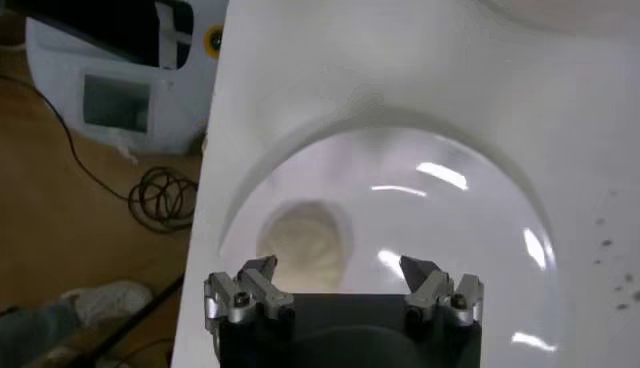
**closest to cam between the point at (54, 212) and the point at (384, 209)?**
The point at (384, 209).

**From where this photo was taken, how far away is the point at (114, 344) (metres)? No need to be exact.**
1.03 m.

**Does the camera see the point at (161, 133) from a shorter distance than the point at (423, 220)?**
No.

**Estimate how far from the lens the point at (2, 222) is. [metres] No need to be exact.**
1.04 m.

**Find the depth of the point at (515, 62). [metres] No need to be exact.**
0.32 m.

